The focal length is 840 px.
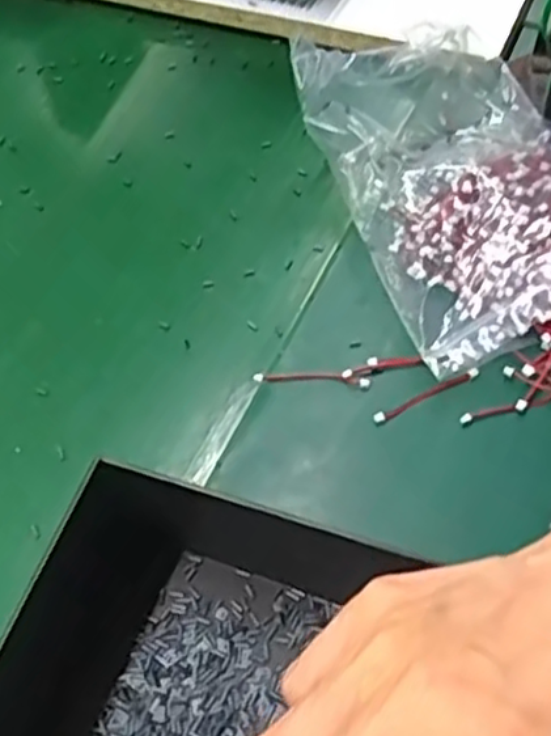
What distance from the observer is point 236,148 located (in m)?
0.522

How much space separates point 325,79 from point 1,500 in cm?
27.4

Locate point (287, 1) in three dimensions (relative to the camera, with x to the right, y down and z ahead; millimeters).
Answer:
(8, -250, 557)

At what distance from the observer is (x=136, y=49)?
0.586m

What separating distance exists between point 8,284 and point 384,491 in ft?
0.797

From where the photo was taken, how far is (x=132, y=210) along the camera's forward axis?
0.506 m

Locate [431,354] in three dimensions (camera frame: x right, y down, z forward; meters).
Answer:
(0.076, -0.007, 0.409)

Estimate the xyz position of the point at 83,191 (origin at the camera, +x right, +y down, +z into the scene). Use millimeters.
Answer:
(-120, -110, 520)

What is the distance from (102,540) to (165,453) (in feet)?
0.202

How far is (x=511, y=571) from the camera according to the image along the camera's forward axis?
23.2 centimetres

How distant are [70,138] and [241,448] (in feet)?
0.855

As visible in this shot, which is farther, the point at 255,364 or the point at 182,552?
the point at 255,364

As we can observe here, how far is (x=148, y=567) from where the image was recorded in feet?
1.204

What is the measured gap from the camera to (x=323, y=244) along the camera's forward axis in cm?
48.0

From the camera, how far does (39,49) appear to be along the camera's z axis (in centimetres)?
59.7

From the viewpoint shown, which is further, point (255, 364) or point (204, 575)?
point (255, 364)

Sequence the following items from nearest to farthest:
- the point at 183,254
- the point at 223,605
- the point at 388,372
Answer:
the point at 223,605, the point at 388,372, the point at 183,254

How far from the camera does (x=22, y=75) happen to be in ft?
1.908

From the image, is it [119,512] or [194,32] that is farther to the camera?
[194,32]

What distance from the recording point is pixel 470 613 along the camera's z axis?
21.9 centimetres

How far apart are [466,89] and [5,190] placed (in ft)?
0.967

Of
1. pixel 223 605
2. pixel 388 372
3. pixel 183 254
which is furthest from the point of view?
pixel 183 254

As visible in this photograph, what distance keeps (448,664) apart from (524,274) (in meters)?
0.258
